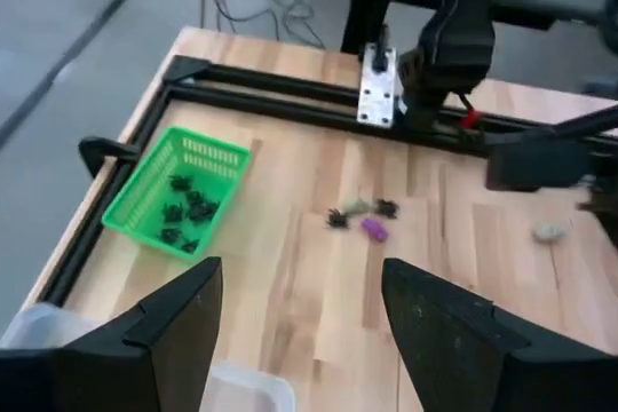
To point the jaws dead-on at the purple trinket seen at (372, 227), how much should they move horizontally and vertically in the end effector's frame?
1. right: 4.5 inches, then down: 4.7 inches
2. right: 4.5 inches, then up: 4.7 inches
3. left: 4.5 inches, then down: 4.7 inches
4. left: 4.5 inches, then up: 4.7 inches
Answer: 1
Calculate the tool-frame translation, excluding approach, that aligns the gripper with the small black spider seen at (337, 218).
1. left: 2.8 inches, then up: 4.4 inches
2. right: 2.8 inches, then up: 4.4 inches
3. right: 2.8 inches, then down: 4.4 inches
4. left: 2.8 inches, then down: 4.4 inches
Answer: 3
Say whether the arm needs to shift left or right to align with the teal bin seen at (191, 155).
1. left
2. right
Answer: 1
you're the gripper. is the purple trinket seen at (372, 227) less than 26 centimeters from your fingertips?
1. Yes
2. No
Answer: 2
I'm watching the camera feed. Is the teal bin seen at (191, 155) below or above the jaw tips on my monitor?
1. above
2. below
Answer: 1
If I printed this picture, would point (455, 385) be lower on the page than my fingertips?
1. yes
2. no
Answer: 1
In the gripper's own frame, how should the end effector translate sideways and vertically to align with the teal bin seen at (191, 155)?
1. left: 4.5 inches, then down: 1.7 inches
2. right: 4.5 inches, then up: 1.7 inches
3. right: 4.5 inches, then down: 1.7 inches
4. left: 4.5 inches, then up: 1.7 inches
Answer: 1
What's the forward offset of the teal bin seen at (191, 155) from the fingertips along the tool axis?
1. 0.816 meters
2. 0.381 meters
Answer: 2
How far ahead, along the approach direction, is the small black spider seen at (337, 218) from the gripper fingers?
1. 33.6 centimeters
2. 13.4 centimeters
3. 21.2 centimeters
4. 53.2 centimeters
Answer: 1
